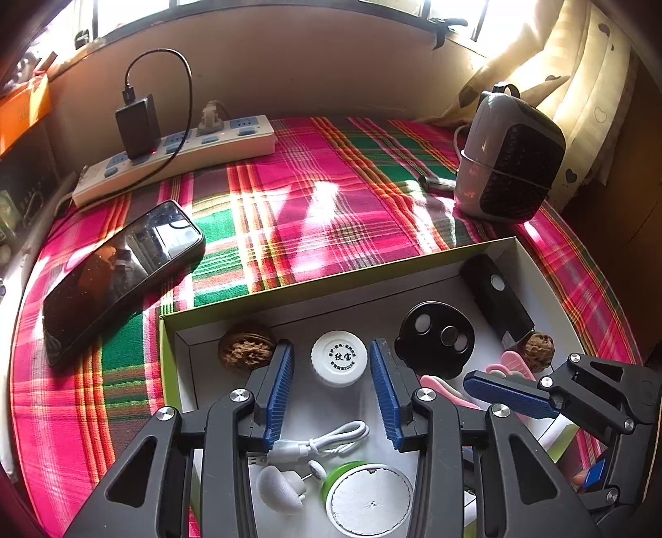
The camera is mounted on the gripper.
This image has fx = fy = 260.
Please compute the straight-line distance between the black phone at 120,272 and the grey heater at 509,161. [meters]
Roughly 0.321 meters in a straight line.
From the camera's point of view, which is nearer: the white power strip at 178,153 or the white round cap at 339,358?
the white round cap
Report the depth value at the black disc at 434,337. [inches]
Roughly 5.0 inches.
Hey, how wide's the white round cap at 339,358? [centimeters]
2.7 centimeters or so.
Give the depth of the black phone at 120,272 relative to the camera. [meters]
Its depth is about 0.135 meters.
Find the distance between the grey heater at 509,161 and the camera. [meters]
Looks like 0.164 meters.
